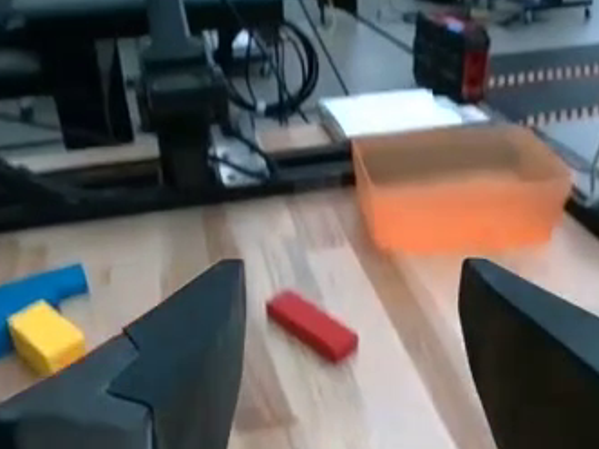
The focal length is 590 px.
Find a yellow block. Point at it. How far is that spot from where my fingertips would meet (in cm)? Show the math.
Where the fingertips would meet: at (354, 285), depth ~ 10.9 cm
Yellow block: at (47, 337), depth ~ 40.9 cm
Ahead = object depth - fingertip depth = 40.9 - 10.9 = 30.0 cm
Right of the fingertips ~ -18.5 cm
Down from the fingertips ~ 8.8 cm
Total distance = sqrt(ahead**2 + right**2 + down**2) = sqrt(30.0**2 + (-18.5)**2 + 8.8**2) = 36.3 cm
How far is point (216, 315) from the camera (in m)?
0.084
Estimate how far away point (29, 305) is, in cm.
45.4
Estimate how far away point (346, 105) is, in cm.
78.9
